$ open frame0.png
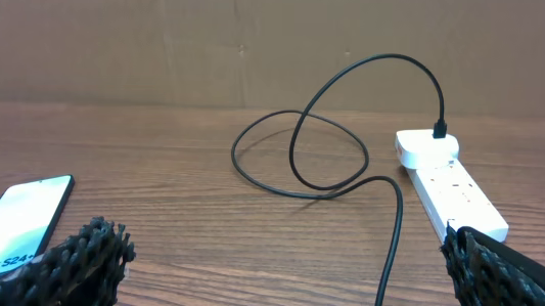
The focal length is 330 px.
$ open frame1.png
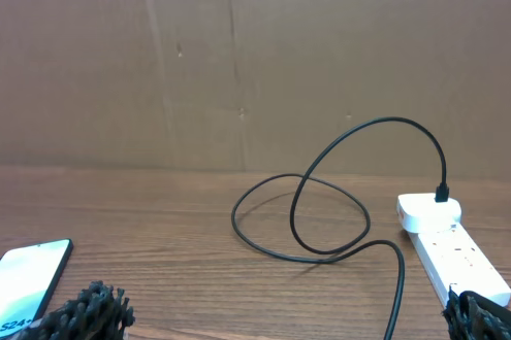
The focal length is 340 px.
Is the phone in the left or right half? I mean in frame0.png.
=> left
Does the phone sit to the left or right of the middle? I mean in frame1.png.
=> left
